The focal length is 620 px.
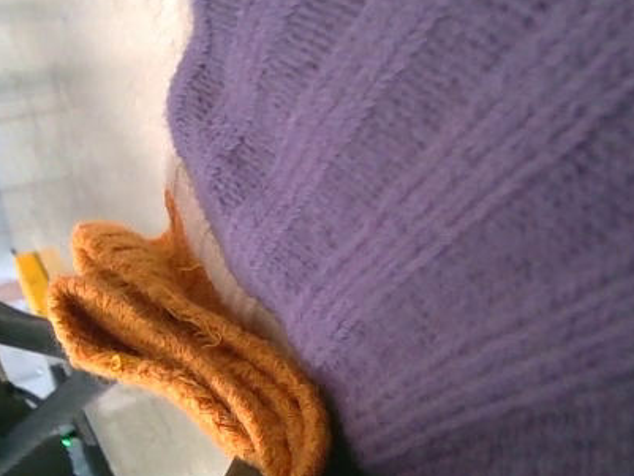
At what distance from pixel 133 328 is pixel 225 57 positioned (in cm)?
4.5

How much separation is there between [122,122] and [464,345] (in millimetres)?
128

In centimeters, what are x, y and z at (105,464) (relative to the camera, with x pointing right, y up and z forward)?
(-13.9, -14.8, 39.6)

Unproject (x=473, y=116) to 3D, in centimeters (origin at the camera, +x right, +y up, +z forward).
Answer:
(1.3, 1.0, 5.4)

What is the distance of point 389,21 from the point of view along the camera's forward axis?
6.1cm

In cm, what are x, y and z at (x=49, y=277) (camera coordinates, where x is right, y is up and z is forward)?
(-18.5, -2.7, 41.9)

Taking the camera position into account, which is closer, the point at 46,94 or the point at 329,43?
the point at 329,43

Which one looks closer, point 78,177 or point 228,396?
point 228,396

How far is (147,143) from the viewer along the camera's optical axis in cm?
14.7

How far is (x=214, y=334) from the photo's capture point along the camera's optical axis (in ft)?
0.32

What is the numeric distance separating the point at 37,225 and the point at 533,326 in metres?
0.40

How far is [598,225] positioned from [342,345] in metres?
0.04

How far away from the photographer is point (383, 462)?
0.07 metres

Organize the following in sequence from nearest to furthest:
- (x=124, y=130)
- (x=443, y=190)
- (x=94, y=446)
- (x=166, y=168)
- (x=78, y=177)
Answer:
(x=443, y=190), (x=166, y=168), (x=124, y=130), (x=78, y=177), (x=94, y=446)

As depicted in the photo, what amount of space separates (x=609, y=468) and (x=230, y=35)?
0.226 feet

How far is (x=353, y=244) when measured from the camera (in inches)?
2.78

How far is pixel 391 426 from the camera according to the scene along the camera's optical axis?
2.74 inches

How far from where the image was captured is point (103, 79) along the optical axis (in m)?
0.17

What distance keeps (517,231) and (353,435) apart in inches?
1.44

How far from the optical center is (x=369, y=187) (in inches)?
2.66

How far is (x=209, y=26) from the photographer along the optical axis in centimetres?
9.2

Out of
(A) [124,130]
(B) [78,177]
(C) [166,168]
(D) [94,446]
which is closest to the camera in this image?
(C) [166,168]

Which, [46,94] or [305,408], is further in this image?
[46,94]
